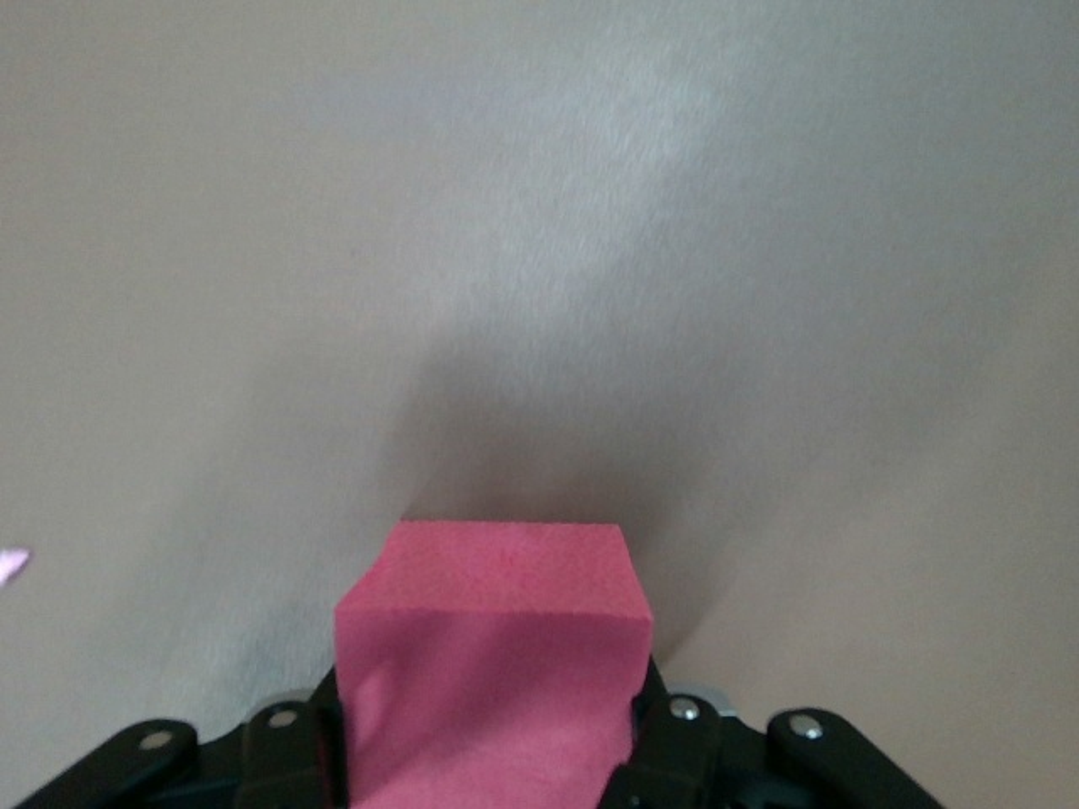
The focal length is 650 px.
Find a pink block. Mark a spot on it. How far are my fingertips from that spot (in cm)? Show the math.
Where the fingertips would meet: pixel (500, 644), depth: about 16.4 cm
Pink block: pixel (493, 641), depth: about 11.6 cm
Forward = object depth - fingertip depth = 11.6 - 16.4 = -4.8 cm
Right of the fingertips: about 0.2 cm
Down from the fingertips: about -1.8 cm
Distance = sqrt(forward^2 + right^2 + down^2) = sqrt((-4.8)^2 + 0.2^2 + (-1.8)^2) = 5.1 cm
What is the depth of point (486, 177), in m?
0.170
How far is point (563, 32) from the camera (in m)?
0.167
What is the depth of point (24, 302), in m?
0.172
